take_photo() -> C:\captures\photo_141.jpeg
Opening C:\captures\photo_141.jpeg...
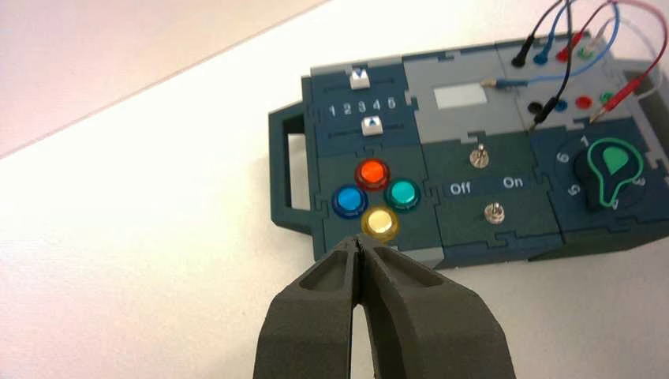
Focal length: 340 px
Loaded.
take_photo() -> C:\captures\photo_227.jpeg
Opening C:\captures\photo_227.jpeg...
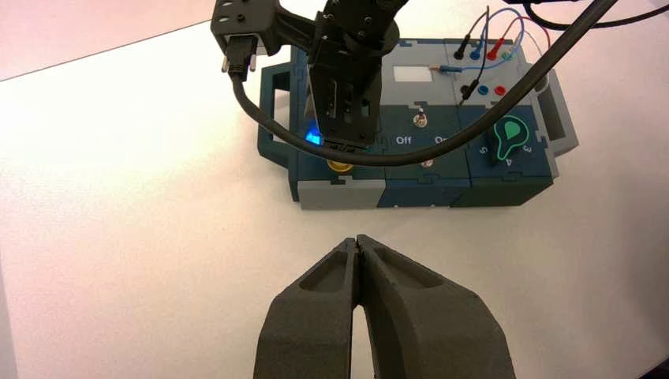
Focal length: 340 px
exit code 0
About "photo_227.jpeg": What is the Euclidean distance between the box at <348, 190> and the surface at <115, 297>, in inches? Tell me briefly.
Estimated: 12.3 inches.
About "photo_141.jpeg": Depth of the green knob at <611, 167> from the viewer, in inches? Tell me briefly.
Maybe 10.9 inches.
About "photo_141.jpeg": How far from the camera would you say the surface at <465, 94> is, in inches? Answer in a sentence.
I'd estimate 13.4 inches.
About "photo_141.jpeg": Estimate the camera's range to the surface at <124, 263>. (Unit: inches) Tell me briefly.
About 15.7 inches from the camera.
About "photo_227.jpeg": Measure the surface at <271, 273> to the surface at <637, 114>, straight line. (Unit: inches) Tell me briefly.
Around 24.3 inches, point to point.
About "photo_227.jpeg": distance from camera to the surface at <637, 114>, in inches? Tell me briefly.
21.3 inches.
